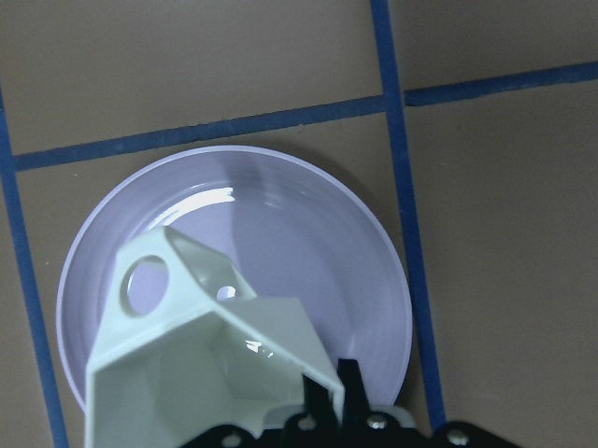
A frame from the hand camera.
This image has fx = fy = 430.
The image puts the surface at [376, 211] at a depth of 26.1 cm.
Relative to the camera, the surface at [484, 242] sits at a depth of 26.0 cm.
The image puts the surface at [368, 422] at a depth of 11.2 cm.
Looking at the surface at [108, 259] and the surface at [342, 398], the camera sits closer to the surface at [342, 398].
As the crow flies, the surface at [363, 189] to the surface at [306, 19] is 10.6 cm.
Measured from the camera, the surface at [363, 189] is 26.0 cm away.
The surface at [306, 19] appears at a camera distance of 25.5 cm.
